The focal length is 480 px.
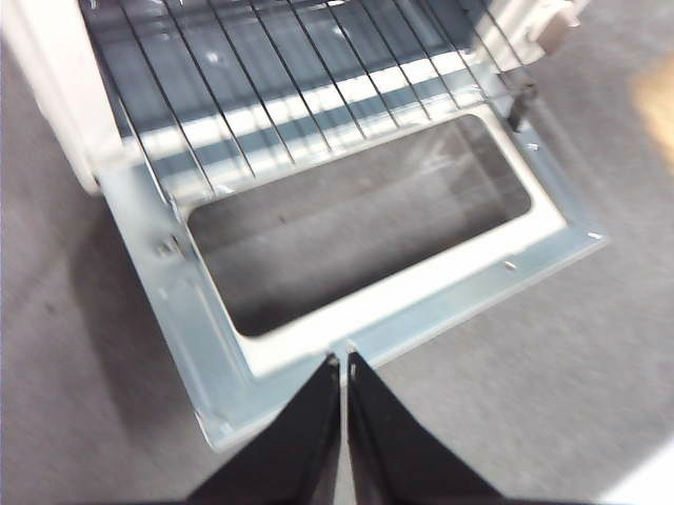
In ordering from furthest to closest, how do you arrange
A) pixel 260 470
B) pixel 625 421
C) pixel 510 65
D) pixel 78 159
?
pixel 510 65, pixel 625 421, pixel 78 159, pixel 260 470

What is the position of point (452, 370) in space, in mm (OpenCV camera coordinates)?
(72, 79, 323)

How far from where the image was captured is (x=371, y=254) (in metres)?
0.340

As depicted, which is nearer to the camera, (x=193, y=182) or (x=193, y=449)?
(x=193, y=449)

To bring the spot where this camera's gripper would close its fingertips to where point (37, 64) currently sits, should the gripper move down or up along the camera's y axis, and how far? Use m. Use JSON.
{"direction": "up", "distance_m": 0.099}

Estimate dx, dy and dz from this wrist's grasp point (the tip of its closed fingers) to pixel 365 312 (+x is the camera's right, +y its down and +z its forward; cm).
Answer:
(1.2, 0.8, 14.5)

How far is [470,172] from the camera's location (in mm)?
390

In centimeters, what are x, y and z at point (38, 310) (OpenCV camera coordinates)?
(-17.4, 3.3, 27.3)

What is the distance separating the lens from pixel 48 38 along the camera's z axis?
17.4 cm

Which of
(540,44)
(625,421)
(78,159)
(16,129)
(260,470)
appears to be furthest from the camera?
(540,44)

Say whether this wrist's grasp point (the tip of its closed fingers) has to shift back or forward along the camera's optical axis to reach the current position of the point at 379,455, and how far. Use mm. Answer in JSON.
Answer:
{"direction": "back", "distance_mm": 58}

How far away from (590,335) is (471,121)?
196mm

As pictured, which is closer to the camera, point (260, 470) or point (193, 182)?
point (260, 470)

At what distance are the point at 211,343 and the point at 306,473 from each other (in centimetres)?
19.1

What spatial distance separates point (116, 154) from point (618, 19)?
1.738 feet

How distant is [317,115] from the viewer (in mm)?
325

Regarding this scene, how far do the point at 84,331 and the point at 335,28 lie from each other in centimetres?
28.2

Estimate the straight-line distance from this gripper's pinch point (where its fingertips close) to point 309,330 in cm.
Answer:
13.6

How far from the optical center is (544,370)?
1.117 feet

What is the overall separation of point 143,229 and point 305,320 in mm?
102

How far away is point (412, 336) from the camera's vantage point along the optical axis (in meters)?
0.278

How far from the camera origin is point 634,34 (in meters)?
0.514

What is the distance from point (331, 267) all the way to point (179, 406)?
12.7cm

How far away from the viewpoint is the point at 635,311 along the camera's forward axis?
38.0cm

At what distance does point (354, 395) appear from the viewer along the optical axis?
9.5 centimetres

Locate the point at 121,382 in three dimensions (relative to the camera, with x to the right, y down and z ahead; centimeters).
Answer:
(-12.5, 7.3, 27.0)

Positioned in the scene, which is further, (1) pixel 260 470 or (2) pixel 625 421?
(2) pixel 625 421
